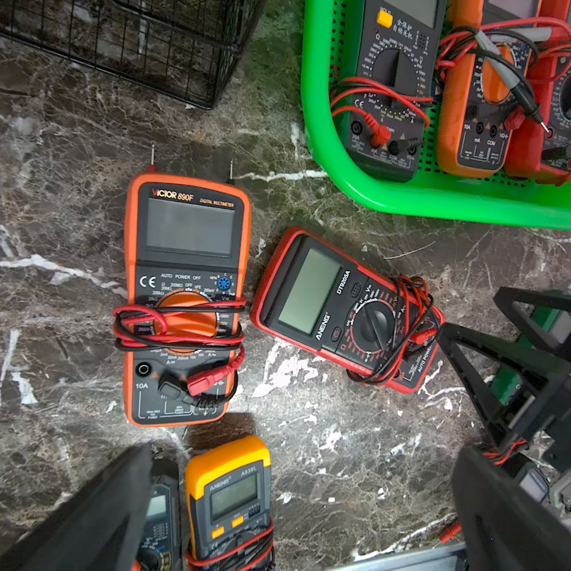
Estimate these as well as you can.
[request] Reading the picture upward from its lower edge, which comes last, the black multimeter at x=393, y=30 or the yellow ANENG meter at x=228, y=477?
[A] the yellow ANENG meter [B] the black multimeter
[reply] [B] the black multimeter
[request] Scanning the image from right to left, is the black multimeter at x=393, y=30 passed before the yellow ANENG meter at x=228, y=477?
[A] yes [B] no
[reply] [A] yes
[request] Suppose a caption reads 'the yellow ANENG meter at x=228, y=477 appears on the right side of the black multimeter at x=393, y=30'. Is the caption in error?
[A] yes [B] no
[reply] [A] yes
[request] Is there more horizontal room between the orange multimeter at x=177, y=329 and the right edge of the photo than between it and the left edge?
[A] no [B] yes
[reply] [B] yes
